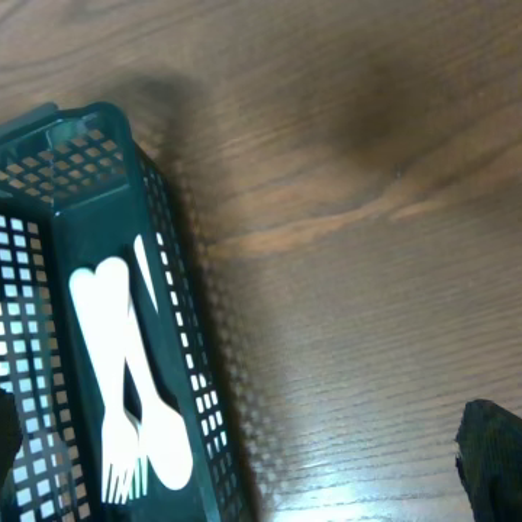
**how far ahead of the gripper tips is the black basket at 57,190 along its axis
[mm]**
247 mm.

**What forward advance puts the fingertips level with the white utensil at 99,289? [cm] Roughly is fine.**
22 cm.

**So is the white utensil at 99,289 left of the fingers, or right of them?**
Left.

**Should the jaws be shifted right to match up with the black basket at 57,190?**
No.

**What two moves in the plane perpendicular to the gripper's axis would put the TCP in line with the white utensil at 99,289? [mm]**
Left by 95 mm; down by 83 mm.

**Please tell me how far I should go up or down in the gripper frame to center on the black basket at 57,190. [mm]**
Down by 22 mm.

